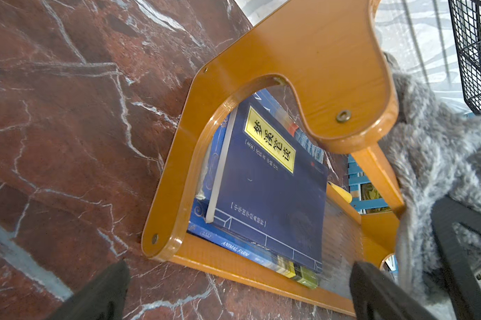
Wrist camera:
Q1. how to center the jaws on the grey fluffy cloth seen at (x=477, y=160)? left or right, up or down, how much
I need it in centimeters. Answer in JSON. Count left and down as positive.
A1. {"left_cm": -15.7, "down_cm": -1.0}

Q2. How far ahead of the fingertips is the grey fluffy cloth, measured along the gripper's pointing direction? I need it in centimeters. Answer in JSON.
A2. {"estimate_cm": 6.9}

